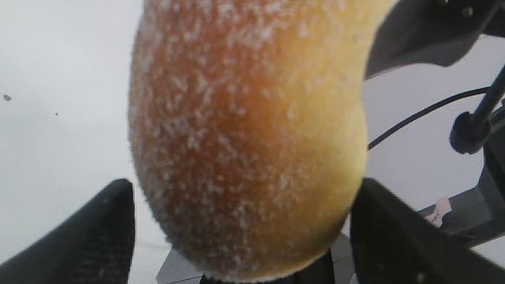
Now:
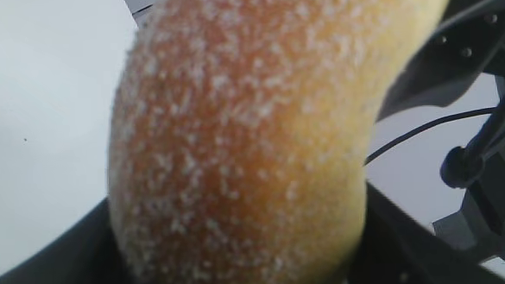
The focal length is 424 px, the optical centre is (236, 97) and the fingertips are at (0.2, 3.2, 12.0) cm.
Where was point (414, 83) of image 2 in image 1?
[413, 41]
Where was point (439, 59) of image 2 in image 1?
[440, 18]
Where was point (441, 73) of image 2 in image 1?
[441, 32]
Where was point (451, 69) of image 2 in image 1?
[451, 29]
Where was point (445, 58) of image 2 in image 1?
[446, 18]
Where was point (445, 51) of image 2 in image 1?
[446, 11]
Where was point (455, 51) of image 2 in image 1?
[456, 11]
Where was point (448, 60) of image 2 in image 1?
[449, 20]
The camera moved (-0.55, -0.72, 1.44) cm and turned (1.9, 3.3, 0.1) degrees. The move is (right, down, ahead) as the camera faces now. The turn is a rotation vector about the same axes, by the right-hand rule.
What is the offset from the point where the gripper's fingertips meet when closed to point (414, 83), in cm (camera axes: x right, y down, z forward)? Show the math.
Same point in image 1: (413, 41)
Lens distortion: small
Without the rotation = (413, 41) rotated by (-1.9, -3.3, -0.1) degrees = (384, 56)
Parallax in x = 384 − 414 = -30 px
Pixels from centre = 384 − 236 = 148 px
Depth = (focal length × move right − pixels from centre × move ahead) ÷ parallax = (424 × (-0.55) − 148 × 1.44) ÷ (-30) = (-233.2 − 213.12) ÷ (-30) = -446.32 ÷ (-30) = 14.9 cm
Right of the camera = (x − centre x) × depth ÷ focal length = (414 − 236) × 14.9 ÷ 424 = 6.3 cm
Down from the camera = (y − centre y) × depth ÷ focal length = (83 − 97) × 14.9 ÷ 424 = -0.5 cm
Offset = (right, down, depth) − fingertips = (6.3, -0.5, 14.9) − (0.2, 3.2, 12.0) = (6.1, -3.7, 2.9) cm
Between the fingers? no
